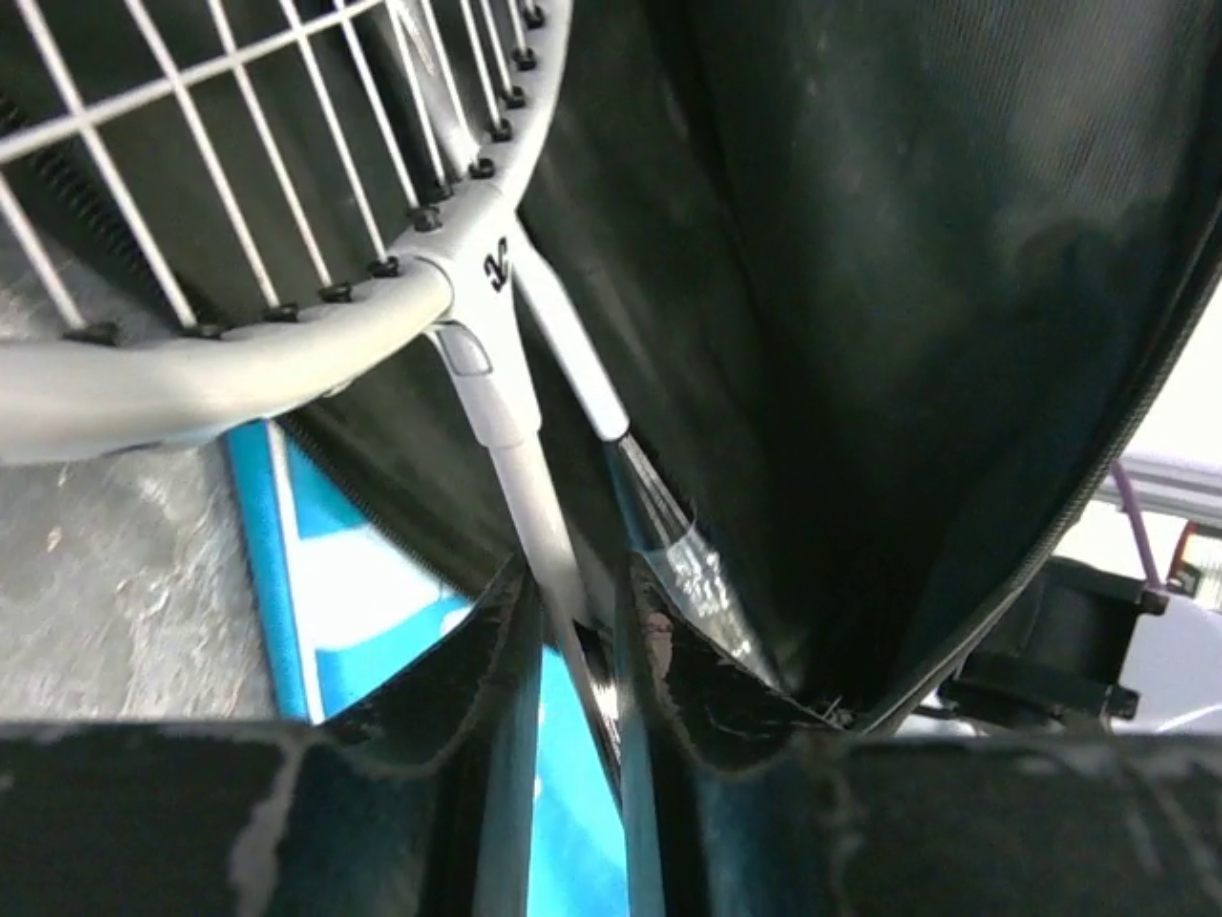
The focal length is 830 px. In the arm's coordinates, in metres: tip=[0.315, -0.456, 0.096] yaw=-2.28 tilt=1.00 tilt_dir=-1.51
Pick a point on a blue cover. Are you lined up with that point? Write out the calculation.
Blue cover: at (358, 610)
Spot straight below the gripper: (377, 498)
Gap right in the image: about -0.006 m
Gap up in the image: about -0.027 m
Image right, in the arm's axes = (cos(yaw), sin(yaw)) = (cos(-2.28), sin(-2.28)) = (-0.651, -0.759)
Image up, in the arm's axes = (-sin(yaw), cos(yaw)) = (0.759, -0.651)
Move = gap right * image right + gap up * image up = -0.006 * (-0.651, -0.759) + (-0.027) * (0.759, -0.651) = (-0.017, 0.022) m
New position = tip + move = (0.315, -0.456) + (-0.017, 0.022) = (0.298, -0.434) m
Distance to move = sqrt((-0.017)^2 + 0.022^2) = 0.028 m
Lined up (within 0.02 m)? 0.028 >= 0.02, so no
